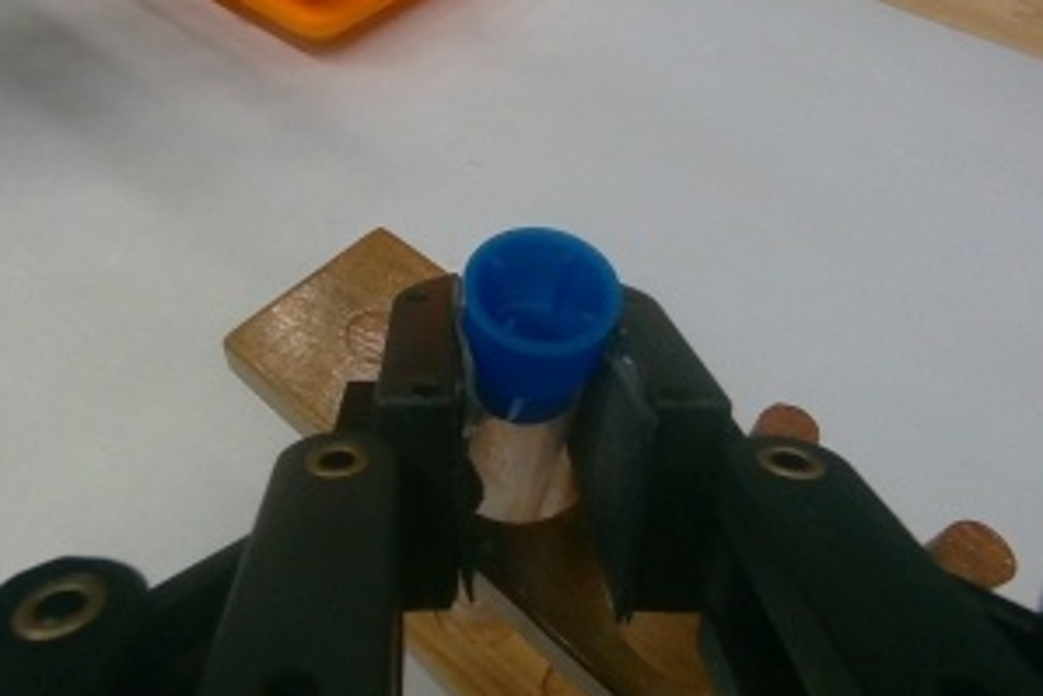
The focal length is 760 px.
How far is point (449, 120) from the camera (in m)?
0.29
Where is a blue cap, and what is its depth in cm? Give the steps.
Position in the image: (544, 299)
Opposite edges: (542, 229), (542, 417)
Size in the image = 417 - 229 = 188 px
Physical size ≈ 2.2 cm
Depth = focal length × physical size / size in the image = 760 × 2.2 / 188 = 8.9 cm
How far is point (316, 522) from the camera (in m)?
0.06
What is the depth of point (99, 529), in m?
0.19
